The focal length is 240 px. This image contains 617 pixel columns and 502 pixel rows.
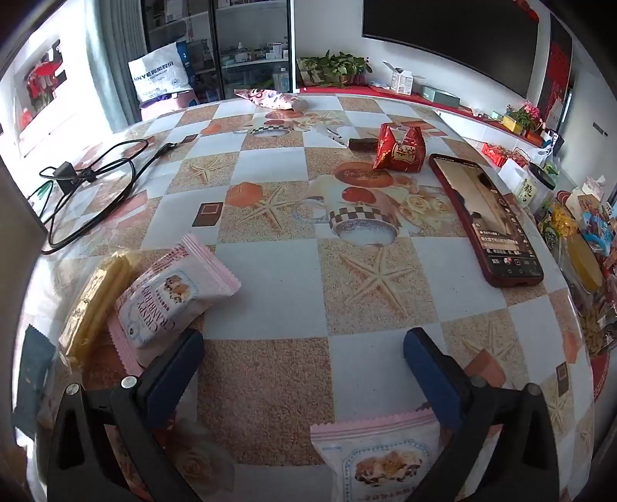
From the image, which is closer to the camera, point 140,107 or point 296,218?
point 296,218

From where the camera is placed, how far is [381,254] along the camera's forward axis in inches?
6.41

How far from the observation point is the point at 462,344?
0.120 m

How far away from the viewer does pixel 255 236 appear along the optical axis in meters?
0.171

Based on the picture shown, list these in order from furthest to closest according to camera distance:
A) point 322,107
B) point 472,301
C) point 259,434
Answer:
point 322,107, point 472,301, point 259,434

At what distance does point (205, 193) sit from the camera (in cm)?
20.4

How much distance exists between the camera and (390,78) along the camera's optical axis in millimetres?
1618

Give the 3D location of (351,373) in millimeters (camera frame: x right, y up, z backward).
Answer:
(25, -58, -114)

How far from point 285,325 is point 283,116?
330mm

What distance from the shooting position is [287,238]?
0.170 meters

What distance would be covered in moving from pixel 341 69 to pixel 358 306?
7.189 feet

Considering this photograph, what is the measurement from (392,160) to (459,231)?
101mm

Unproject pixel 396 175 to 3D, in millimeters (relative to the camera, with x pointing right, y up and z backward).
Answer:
(98, 93, -225)

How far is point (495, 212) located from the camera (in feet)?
0.608

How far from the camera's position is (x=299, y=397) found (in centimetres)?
10.6

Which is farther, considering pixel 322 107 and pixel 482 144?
pixel 482 144

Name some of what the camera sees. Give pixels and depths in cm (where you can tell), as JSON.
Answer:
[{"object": "patterned table", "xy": [270, 270], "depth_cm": 15.3}, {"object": "dark green packet", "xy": [33, 371]}, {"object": "pink cranberry snack packet", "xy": [170, 297], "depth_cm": 11.2}, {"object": "yellow wafer pack", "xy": [96, 305]}, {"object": "red-cased phone", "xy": [486, 216], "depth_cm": 18.1}]

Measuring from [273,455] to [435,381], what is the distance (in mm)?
83
